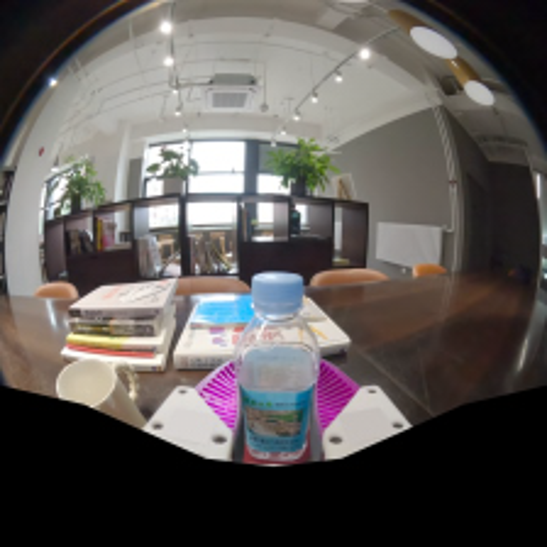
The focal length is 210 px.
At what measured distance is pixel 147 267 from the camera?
1369mm

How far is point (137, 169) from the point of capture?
14.938 feet

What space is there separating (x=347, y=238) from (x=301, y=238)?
0.66m

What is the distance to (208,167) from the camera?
17.064ft

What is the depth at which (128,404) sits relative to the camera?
12.6cm

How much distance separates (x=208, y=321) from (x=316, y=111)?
5.81m

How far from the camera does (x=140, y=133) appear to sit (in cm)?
398.7

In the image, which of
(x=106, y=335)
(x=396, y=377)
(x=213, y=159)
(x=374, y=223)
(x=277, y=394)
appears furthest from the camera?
(x=213, y=159)

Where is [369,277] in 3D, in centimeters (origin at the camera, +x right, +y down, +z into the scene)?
(40.4, 1.8, 84.0)

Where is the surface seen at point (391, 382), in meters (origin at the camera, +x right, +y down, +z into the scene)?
(0.171, 0.159, 0.245)

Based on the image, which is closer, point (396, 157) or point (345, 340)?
point (345, 340)

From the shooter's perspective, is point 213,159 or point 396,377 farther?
point 213,159

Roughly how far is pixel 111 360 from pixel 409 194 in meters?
3.93

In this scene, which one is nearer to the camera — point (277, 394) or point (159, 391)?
point (277, 394)

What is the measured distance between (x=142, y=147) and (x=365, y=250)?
6276mm

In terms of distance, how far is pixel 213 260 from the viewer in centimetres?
151.5

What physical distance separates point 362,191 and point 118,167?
6013 mm

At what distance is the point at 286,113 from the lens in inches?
179.28

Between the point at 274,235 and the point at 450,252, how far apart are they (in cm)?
247.9

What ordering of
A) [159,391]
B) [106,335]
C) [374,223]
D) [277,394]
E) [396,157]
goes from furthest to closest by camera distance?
[374,223] → [396,157] → [106,335] → [159,391] → [277,394]

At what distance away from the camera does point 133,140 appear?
4026 millimetres

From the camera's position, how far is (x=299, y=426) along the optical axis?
5.15 inches

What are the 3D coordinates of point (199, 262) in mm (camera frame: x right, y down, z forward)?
(-534, -73, 1452)
